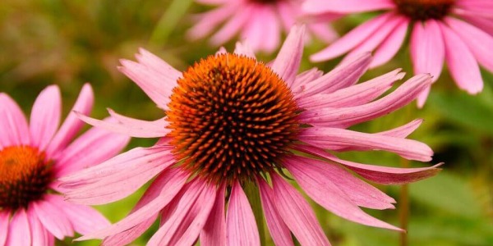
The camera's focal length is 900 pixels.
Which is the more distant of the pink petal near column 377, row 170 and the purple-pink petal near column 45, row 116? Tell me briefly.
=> Looks like the purple-pink petal.
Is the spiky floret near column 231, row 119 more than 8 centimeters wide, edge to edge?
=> no
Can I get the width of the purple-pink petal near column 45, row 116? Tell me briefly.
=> Just about 0.9 centimeters.
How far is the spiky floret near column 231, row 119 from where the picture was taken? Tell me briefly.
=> I'd say 23.3 centimeters.
